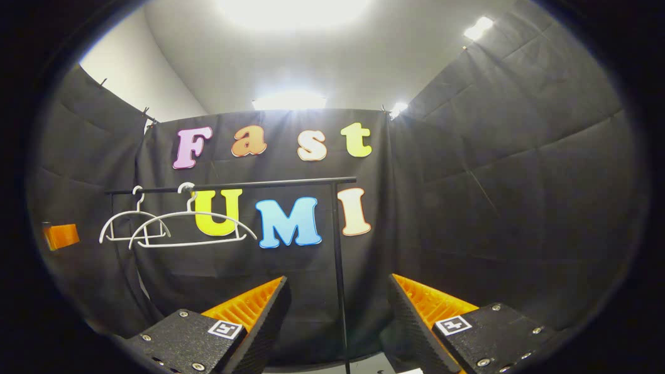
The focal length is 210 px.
[request] What's the z-distance of point (314, 80) from the camera? I need it in cm.
[reply] 237.1 cm
[request] Give me the direct distance from point (324, 187) to point (308, 166). I need it in cm.
[reply] 16.7 cm
[request] How far back from the lens is point (308, 166)? I need it in cm.
[reply] 116.0 cm
[request] What distance separates point (234, 102) from the camera? I need it in cm.
[reply] 274.0 cm
[request] What's the depth of point (319, 136) in this frame? I need it in cm.
[reply] 123.9 cm
